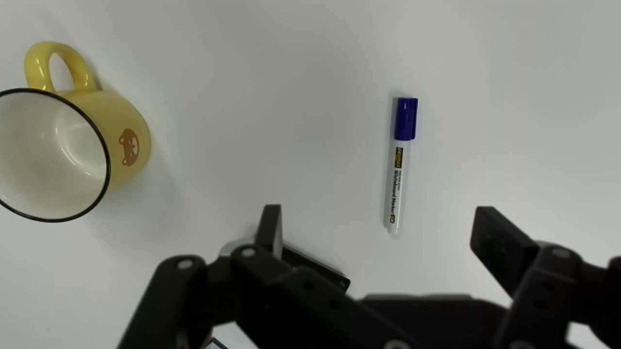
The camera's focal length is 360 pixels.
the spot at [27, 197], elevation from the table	7 cm
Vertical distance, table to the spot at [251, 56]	0 cm
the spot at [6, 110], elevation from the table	7 cm
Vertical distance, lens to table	33 cm
